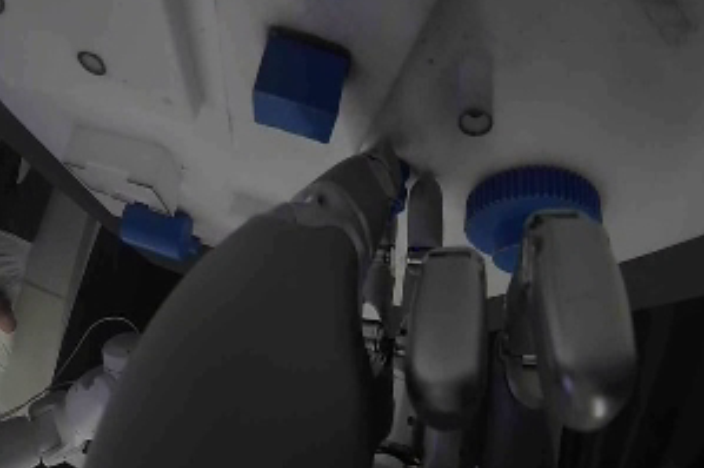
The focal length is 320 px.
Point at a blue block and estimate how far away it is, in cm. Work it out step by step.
Pixel: (300, 83)
Edges: (260, 74), (339, 97)
Apparent size = √((339 − 260)² + (97 − 74)²) = 82 px
Physical size ≈ 2.0 cm
Depth = focal length × physical size / apparent size = 320 × 2.0 / 82 = 7.8 cm
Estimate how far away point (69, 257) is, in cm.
147.3
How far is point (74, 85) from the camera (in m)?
0.11
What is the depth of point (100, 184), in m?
0.18
